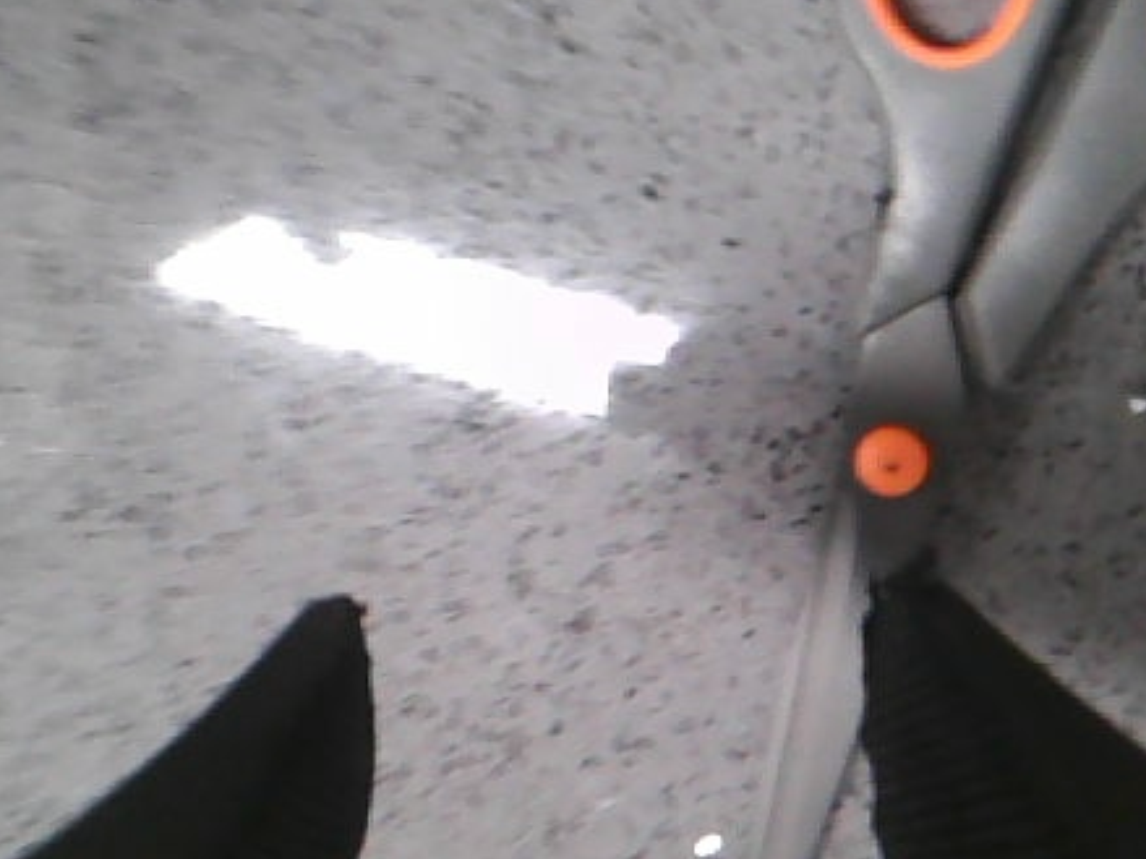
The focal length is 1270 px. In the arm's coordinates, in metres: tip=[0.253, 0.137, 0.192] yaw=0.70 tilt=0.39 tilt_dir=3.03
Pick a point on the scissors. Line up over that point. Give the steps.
Scissors: pixel (1008, 181)
Spot straight below the gripper: (772, 501)
Gap right in the image ~ 0.035 m
Gap up in the image ~ 0.046 m
Image right, in the arm's axes = (cos(yaw), sin(yaw)) = (cos(0.70), sin(0.70)) = (0.765, 0.644)
Image up, in the arm's axes = (-sin(yaw), cos(yaw)) = (-0.644, 0.765)
Move = gap right * image right + gap up * image up = 0.035 * (0.765, 0.644) + 0.046 * (-0.644, 0.765) = (-0.003, 0.058) m
Goal = tip + move = (0.253, 0.137) + (-0.003, 0.058) = (0.250, 0.195) m
Distance to move = sqrt((-0.003)**2 + 0.058**2) = 0.058 m
Lined up before moving (within 0.02 m)? 0.058 >= 0.02, so no
